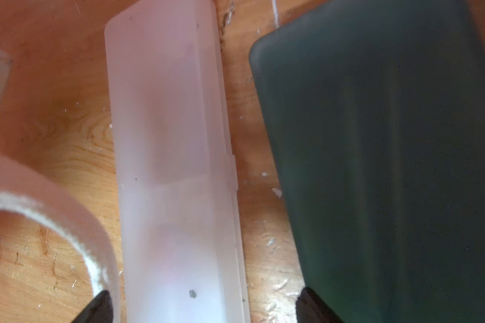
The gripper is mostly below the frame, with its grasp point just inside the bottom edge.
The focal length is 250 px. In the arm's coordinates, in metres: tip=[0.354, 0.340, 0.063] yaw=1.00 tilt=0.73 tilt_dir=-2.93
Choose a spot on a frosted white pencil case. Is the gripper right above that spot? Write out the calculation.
Frosted white pencil case: pixel (178, 175)
Spot straight below the gripper: (236, 280)
Gap right in the picture ≈ -0.028 m
Gap up in the picture ≈ 0.045 m
Picture right, in the arm's axes = (cos(yaw), sin(yaw)) = (cos(1.00), sin(1.00)) = (0.540, 0.841)
Picture up, in the arm's axes = (-sin(yaw), cos(yaw)) = (-0.841, 0.540)
Move = gap right · picture right + gap up · picture up = -0.028 · (0.540, 0.841) + 0.045 · (-0.841, 0.540) = (-0.053, 0.001) m
New position = tip + move = (0.354, 0.340) + (-0.053, 0.001) = (0.301, 0.341) m
Length of the move = √((-0.053)² + 0.001²) = 0.053 m
Lined up (within 0.02 m)? 0.053 ≥ 0.02, so no
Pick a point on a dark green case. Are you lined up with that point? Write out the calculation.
Dark green case: pixel (397, 136)
Spot straight below the gripper: (236, 280)
Gap right in the picture ≈ 0.061 m
Gap up in the picture ≈ 0.061 m
Picture right, in the arm's axes = (cos(yaw), sin(yaw)) = (cos(1.00), sin(1.00)) = (0.540, 0.841)
Picture up, in the arm's axes = (-sin(yaw), cos(yaw)) = (-0.841, 0.540)
Move = gap right · picture right + gap up · picture up = 0.061 · (0.540, 0.841) + 0.061 · (-0.841, 0.540) = (-0.018, 0.084) m
New position = tip + move = (0.354, 0.340) + (-0.018, 0.084) = (0.336, 0.424) m
Length of the move = √((-0.018)² + 0.084²) = 0.086 m
Lined up (within 0.02 m)? 0.086 ≥ 0.02, so no
